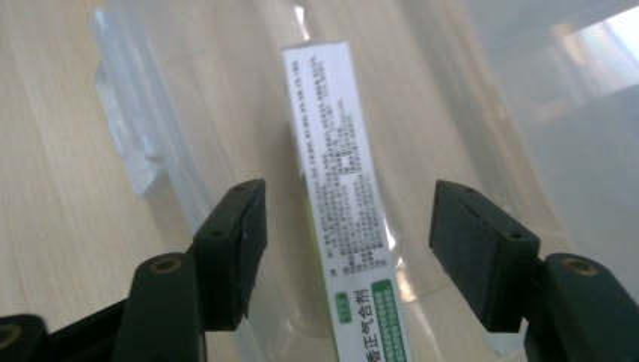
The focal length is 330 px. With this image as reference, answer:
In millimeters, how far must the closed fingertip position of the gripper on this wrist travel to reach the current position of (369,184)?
18

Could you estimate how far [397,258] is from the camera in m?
0.221

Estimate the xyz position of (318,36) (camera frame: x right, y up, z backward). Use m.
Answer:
(0.000, 0.102, -0.232)

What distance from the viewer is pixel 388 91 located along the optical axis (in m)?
0.232

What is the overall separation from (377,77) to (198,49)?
0.127 metres

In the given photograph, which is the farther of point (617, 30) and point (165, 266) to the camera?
point (617, 30)

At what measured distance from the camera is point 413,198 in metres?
0.226

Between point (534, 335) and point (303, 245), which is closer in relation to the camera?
point (534, 335)

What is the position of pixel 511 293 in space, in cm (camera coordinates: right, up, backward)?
(4.3, -2.5, -7.2)

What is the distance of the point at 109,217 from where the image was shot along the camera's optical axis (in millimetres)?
211

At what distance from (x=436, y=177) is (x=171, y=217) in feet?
0.594

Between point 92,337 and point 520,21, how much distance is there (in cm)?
30.5

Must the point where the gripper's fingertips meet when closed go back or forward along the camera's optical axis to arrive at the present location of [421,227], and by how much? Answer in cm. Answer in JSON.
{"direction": "forward", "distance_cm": 11.2}

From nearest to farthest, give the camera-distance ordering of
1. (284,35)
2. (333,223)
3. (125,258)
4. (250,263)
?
(250,263), (333,223), (125,258), (284,35)

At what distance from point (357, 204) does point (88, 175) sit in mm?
188

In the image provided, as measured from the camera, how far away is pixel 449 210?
0.091m

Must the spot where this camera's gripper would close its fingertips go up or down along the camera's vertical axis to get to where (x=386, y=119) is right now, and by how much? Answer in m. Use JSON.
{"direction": "up", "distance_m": 0.049}

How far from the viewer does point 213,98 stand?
0.732ft

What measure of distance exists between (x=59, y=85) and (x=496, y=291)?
273 mm

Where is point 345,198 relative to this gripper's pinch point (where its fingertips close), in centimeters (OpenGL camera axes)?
(0.1, 0.0, -1.2)

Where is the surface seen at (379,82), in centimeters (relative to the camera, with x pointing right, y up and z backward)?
(4.3, 7.0, -23.2)

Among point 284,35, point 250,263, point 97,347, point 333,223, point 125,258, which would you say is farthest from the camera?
point 284,35

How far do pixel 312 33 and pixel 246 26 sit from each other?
4.7 cm

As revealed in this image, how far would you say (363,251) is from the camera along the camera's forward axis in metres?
0.123

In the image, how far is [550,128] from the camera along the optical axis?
0.237 metres

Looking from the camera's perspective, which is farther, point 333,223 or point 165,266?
point 333,223

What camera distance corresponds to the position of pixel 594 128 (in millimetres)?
240
